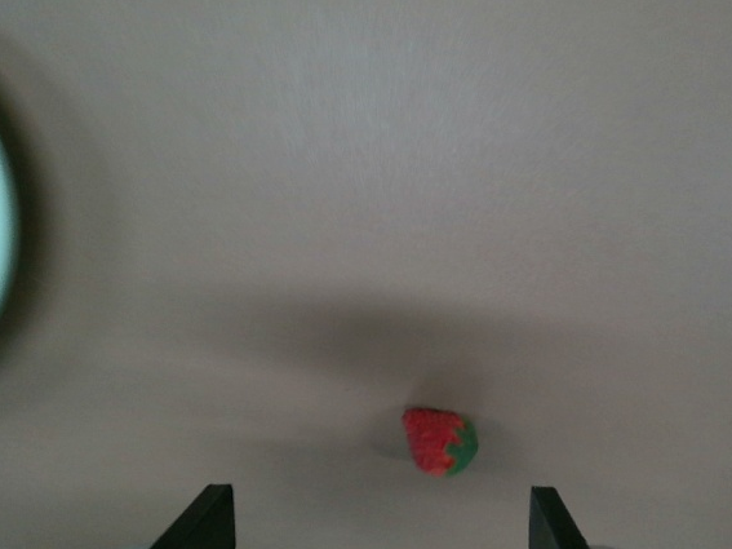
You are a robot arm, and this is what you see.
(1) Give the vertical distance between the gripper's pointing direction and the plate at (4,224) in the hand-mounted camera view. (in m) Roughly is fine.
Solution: 0.09 m up.
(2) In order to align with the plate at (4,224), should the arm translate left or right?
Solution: Left.
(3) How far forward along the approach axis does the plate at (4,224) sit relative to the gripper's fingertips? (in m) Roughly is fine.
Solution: 0.04 m.
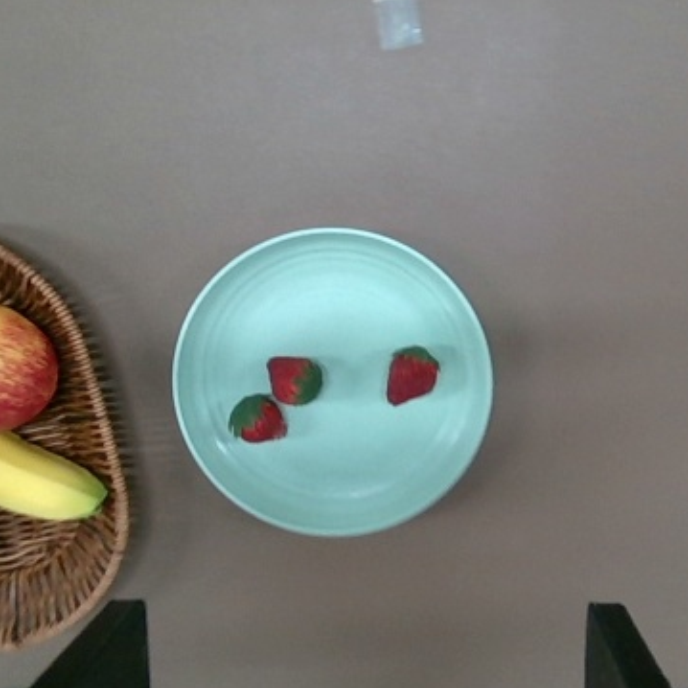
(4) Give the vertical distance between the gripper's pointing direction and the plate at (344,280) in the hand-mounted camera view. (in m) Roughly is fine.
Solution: 0.07 m up.
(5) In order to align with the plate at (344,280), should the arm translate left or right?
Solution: Left.
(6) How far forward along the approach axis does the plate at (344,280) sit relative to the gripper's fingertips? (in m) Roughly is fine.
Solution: 0.31 m.
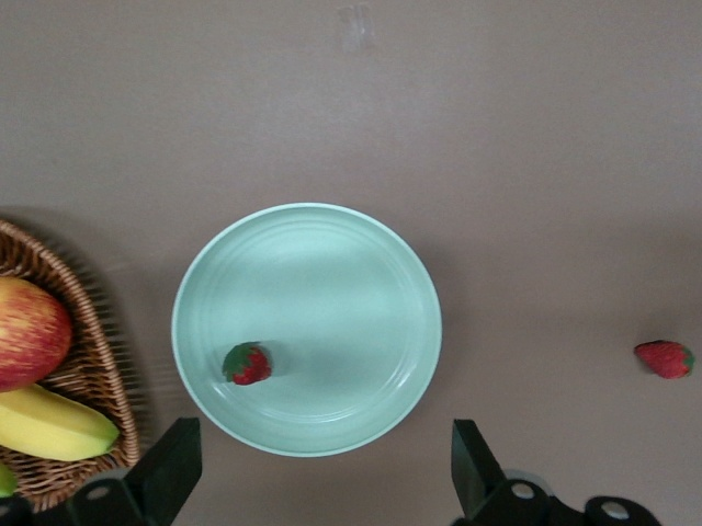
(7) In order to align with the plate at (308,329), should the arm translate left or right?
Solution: Left.
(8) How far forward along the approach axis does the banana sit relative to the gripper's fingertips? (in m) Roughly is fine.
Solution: 0.12 m.
